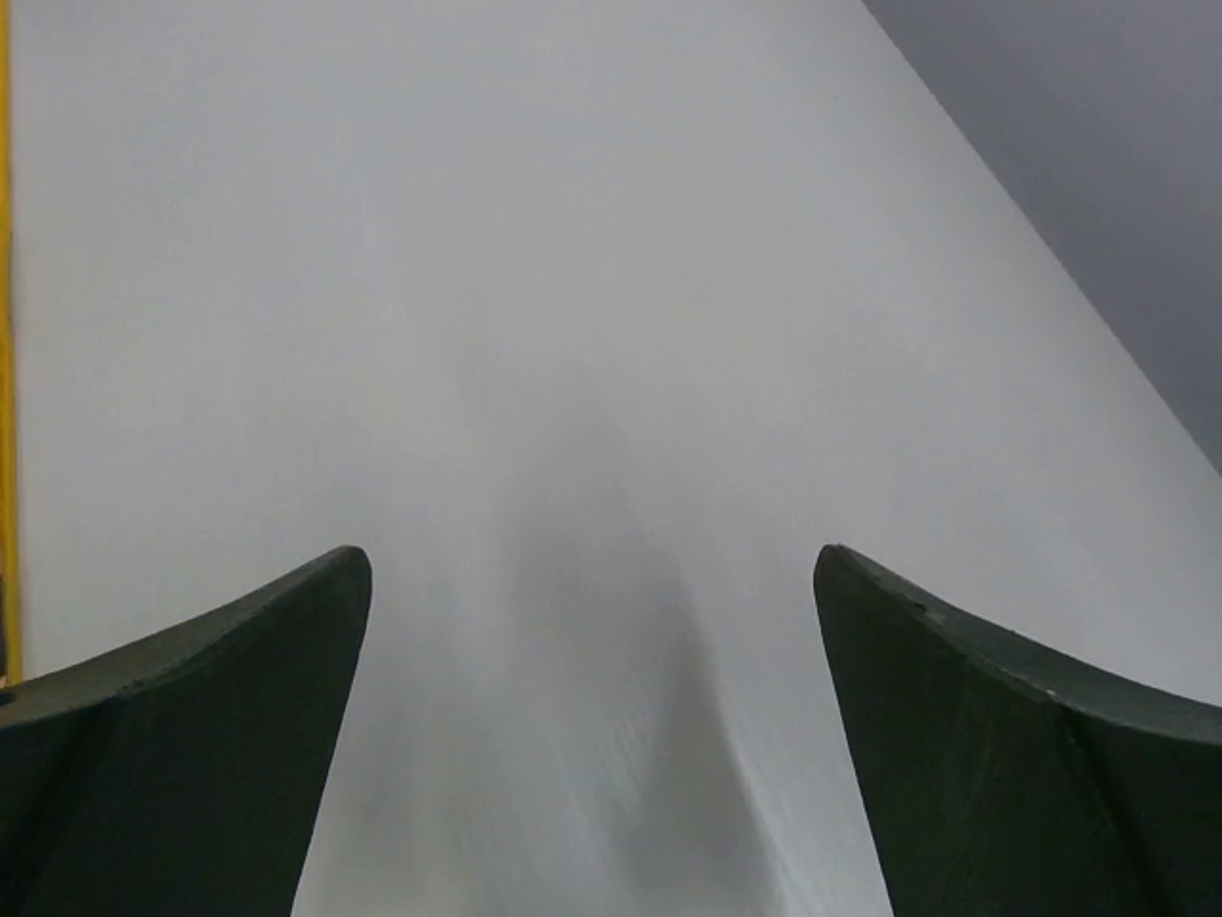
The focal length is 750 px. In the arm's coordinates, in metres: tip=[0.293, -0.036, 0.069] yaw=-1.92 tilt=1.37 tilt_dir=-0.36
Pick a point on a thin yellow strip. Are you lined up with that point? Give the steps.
Thin yellow strip: pixel (6, 346)
Going straight down, the gripper lands at: (579, 640)
Offset right in the image ≈ -0.168 m
Offset up in the image ≈ 0.079 m
Image right, in the arm's axes = (cos(yaw), sin(yaw)) = (cos(-1.92), sin(-1.92)) = (-0.342, -0.940)
Image up, in the arm's axes = (-sin(yaw), cos(yaw)) = (0.940, -0.342)
Move = offset right · image right + offset up · image up = -0.168 · (-0.342, -0.940) + 0.079 · (0.940, -0.342) = (0.132, 0.131) m
Goal = tip + move = (0.293, -0.036) + (0.132, 0.131) = (0.425, 0.095) m
Length of the move = √(0.132² + 0.131²) = 0.186 m
Lined up (within 0.02 m)? 0.186 ≥ 0.02, so no
